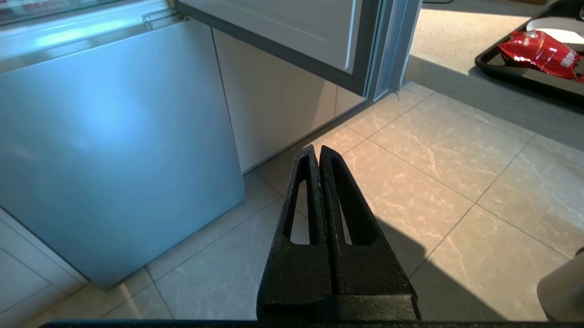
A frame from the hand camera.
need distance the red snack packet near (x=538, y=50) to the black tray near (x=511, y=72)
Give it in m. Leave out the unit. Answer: 0.061
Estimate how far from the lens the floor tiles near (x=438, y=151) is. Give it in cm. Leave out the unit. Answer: 147.9
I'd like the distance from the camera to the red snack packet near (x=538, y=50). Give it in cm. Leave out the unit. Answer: 37.3
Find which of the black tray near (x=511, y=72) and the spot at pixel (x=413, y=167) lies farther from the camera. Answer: spot at pixel (x=413, y=167)
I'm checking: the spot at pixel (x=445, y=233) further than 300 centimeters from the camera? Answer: No
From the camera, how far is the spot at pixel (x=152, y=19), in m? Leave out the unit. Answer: 0.730
